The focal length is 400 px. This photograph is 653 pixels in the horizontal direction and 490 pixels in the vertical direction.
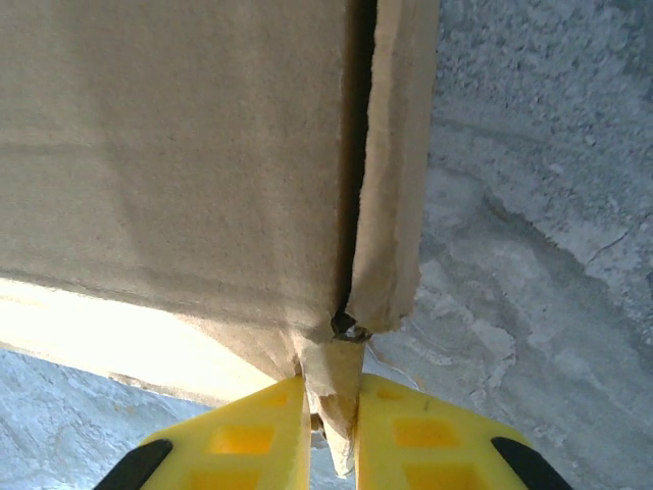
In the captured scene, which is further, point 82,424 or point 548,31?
point 82,424

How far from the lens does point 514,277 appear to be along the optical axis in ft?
0.342

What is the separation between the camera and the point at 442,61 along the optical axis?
0.103m

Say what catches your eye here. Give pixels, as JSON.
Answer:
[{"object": "box", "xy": [173, 154]}]

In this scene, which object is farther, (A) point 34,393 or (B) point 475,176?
(A) point 34,393

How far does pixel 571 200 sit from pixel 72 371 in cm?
20.0

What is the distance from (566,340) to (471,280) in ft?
0.091

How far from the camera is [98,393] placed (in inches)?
6.69

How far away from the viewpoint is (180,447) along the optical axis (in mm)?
62

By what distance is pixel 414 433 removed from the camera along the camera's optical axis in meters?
0.071

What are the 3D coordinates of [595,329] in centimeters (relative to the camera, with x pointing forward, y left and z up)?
(9.9, -6.7, -2.1)

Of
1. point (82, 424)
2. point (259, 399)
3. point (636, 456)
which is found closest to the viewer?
point (259, 399)

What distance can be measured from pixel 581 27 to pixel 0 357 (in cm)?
26.2

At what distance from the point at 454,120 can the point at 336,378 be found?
0.071m

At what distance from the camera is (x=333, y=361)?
0.268 ft

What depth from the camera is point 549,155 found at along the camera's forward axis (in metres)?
0.097

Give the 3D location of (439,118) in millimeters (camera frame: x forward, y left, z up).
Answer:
(105, -29, 33)

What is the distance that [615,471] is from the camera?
0.102 m
